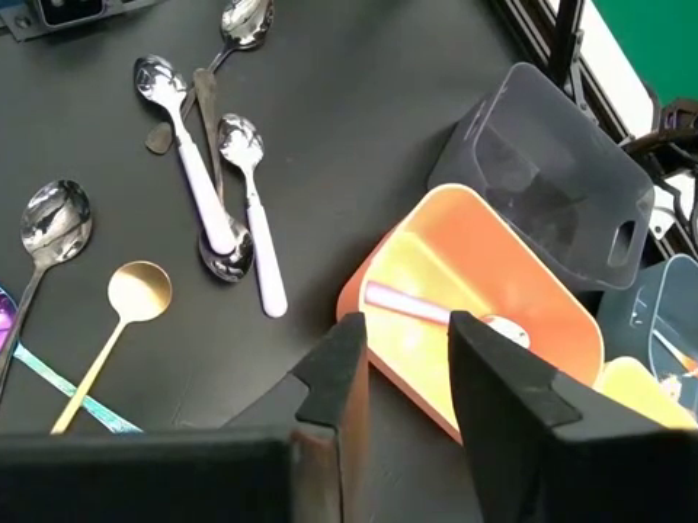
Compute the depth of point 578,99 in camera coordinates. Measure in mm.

About 519 millimeters.

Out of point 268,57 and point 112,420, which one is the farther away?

Point 268,57 lies farther out.

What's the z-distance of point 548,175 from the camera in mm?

That's 509 millimeters.

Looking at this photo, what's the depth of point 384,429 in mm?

Point 384,429 sits about 380 millimeters away.

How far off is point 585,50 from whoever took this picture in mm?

It's roughly 560 millimeters from the lens.

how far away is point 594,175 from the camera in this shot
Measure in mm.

That's 488 millimeters.

